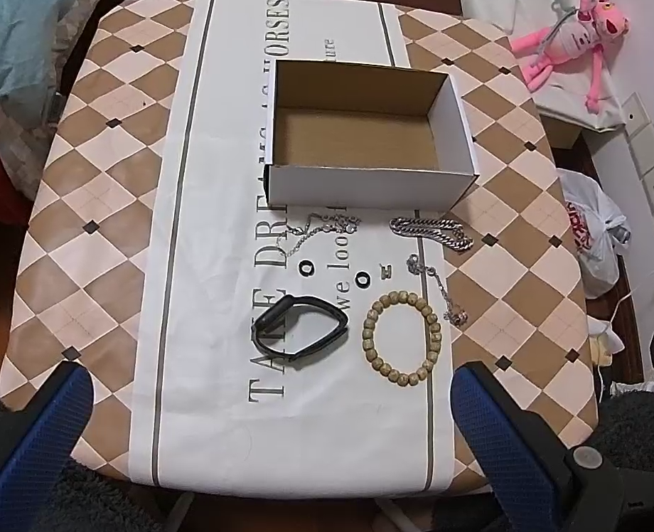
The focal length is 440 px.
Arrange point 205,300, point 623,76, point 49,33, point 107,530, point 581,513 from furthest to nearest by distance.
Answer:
1. point 623,76
2. point 49,33
3. point 205,300
4. point 107,530
5. point 581,513

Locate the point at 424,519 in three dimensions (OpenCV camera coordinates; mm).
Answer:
(156, 379, 566)

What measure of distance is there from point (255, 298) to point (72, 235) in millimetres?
185

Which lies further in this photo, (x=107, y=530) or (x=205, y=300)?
(x=205, y=300)

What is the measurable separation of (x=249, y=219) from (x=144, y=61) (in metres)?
0.245

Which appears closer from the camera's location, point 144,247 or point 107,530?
point 107,530

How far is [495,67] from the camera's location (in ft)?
1.650

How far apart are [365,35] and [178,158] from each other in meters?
0.284

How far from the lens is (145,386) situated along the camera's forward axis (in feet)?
1.073

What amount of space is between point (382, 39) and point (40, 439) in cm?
54.2

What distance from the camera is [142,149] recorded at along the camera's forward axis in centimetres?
39.7

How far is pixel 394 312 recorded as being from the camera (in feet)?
1.241

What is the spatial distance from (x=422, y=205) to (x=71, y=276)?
1.087 feet

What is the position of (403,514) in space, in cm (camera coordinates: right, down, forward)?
(12.9, 38.4, 59.3)

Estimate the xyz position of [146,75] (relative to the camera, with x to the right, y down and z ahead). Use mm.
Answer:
(-201, -216, 429)

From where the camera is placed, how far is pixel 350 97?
42.4cm

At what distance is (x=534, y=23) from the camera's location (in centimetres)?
91.6

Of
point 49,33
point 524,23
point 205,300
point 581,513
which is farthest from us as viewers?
point 524,23

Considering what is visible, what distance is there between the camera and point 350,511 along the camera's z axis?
715 mm

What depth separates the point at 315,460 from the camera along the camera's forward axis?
0.328 m

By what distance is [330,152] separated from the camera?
0.421m

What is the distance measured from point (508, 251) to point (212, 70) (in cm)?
37.2

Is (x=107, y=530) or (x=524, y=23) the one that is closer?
(x=107, y=530)
